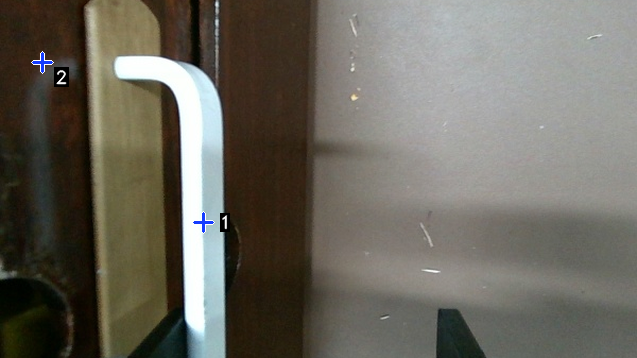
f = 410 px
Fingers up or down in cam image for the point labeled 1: up
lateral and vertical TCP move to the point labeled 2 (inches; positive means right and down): -2.8, -3.7
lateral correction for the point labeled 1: left
